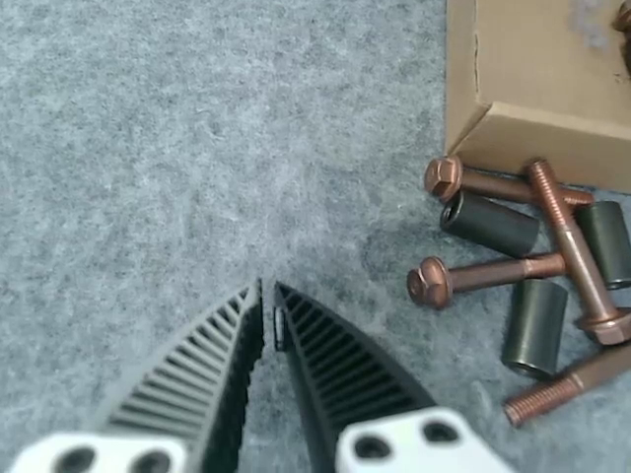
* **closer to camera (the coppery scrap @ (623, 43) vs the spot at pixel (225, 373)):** The spot at pixel (225, 373)
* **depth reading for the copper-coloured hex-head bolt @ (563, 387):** 5.9 inches
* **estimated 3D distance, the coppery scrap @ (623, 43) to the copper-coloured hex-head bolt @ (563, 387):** 6.4 inches
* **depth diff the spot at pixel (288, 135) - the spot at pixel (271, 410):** 1.2 inches
